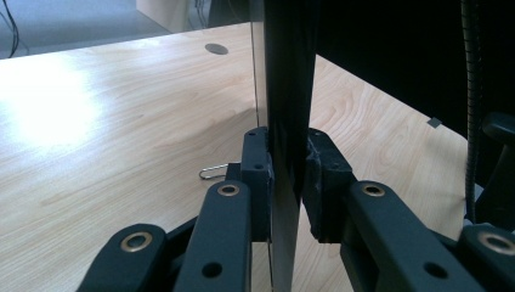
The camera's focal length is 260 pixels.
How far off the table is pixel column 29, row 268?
It's 0 millimetres up.
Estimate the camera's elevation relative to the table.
It's 238 millimetres up.
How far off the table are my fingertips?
I'd estimate 166 millimetres.
